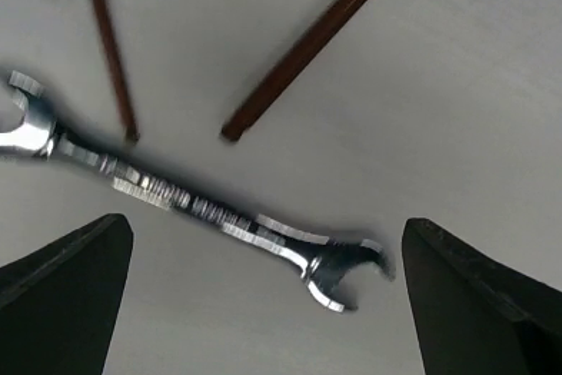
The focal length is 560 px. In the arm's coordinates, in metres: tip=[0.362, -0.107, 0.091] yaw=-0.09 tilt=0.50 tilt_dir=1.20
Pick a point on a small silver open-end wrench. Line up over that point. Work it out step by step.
Small silver open-end wrench: at (172, 191)
Where the gripper would land: (245, 136)
Gap right in the picture: about -0.030 m
Gap up in the picture: about -0.022 m
Picture right, in the arm's axes = (cos(yaw), sin(yaw)) = (cos(-0.09), sin(-0.09)) = (0.996, -0.090)
Picture up, in the arm's axes = (-sin(yaw), cos(yaw)) = (0.090, 0.996)
Move = gap right * picture right + gap up * picture up = -0.030 * (0.996, -0.090) + (-0.022) * (0.090, 0.996) = (-0.032, -0.019) m
New position = tip + move = (0.362, -0.107) + (-0.032, -0.019) = (0.330, -0.126) m
Distance to move = sqrt((-0.032)^2 + (-0.019)^2) = 0.037 m
Lined up before moving (within 0.02 m)? 0.037 >= 0.02, so no
